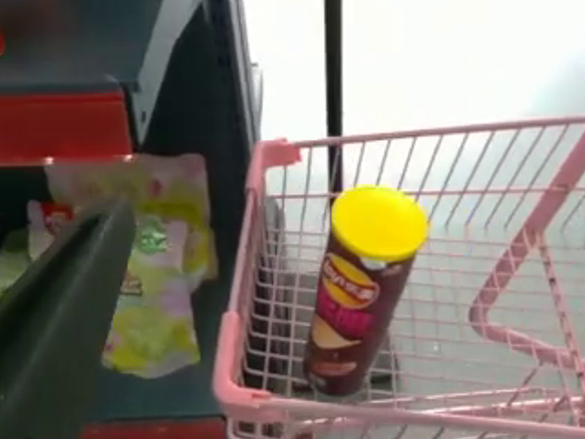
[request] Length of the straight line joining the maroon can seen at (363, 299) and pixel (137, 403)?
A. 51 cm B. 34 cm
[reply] B
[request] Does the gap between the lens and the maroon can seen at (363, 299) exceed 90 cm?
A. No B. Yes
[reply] A
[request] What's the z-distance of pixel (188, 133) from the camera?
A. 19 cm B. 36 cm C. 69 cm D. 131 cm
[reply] C
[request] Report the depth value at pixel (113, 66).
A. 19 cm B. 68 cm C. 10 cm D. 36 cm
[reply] D
